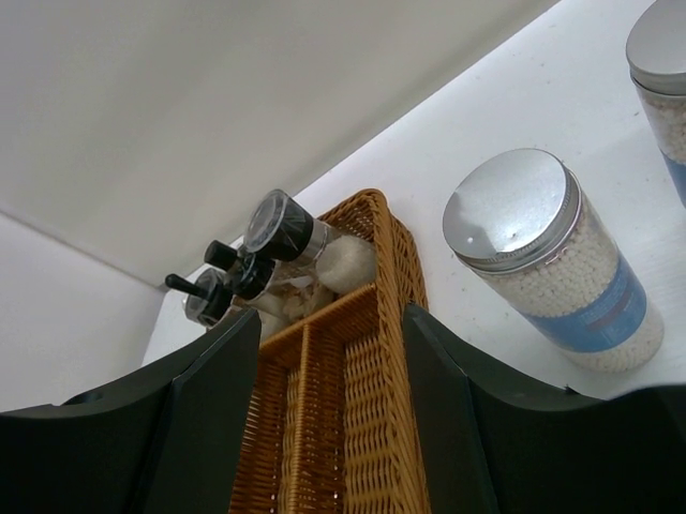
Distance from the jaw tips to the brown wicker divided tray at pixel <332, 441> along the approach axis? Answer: 3.0 centimetres ahead.
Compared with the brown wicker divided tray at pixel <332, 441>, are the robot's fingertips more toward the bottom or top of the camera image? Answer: The robot's fingertips are closer to the top edge than the brown wicker divided tray at pixel <332, 441>.
